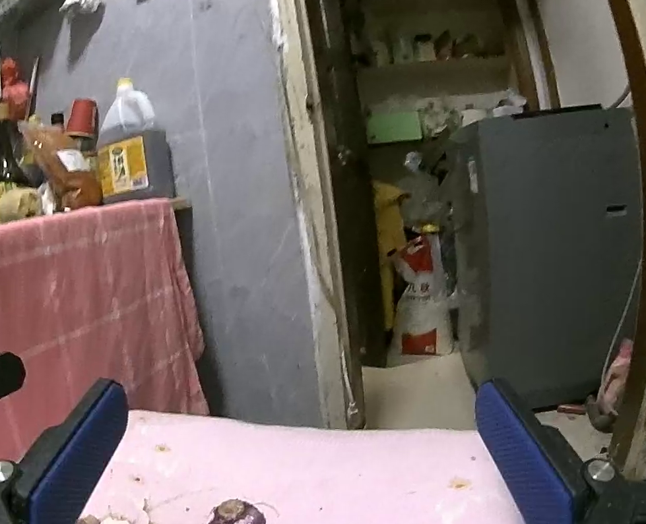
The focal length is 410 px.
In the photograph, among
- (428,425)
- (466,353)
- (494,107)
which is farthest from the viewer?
(494,107)

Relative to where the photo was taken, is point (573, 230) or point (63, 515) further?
point (573, 230)

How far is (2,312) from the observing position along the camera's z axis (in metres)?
0.324

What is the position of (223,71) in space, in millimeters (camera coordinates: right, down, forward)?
(-177, -350, 667)

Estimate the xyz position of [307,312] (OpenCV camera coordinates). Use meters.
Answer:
(-0.027, 0.092, 0.734)

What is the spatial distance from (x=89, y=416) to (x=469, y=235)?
48.70 inches

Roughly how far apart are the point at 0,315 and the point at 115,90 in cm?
58.5

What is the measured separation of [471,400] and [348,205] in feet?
2.689

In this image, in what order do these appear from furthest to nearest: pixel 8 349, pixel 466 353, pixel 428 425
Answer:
pixel 466 353 > pixel 428 425 > pixel 8 349

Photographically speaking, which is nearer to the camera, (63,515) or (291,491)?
(63,515)

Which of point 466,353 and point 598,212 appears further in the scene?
point 466,353

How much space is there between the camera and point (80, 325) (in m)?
0.437

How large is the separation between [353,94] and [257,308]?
1.054 m

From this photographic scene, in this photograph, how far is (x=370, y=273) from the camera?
60.11 inches

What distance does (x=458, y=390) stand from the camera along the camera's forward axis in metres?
1.297

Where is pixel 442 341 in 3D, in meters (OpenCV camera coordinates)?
(0.494, 0.325, 1.596)

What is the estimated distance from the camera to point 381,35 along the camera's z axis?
1.764 metres

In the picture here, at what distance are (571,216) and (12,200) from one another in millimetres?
1242

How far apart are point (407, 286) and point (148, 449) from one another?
136.8 cm

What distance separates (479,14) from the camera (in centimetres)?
161.9

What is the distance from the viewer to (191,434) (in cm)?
36.9

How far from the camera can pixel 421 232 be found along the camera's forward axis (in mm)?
1654

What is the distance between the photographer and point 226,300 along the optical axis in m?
0.754
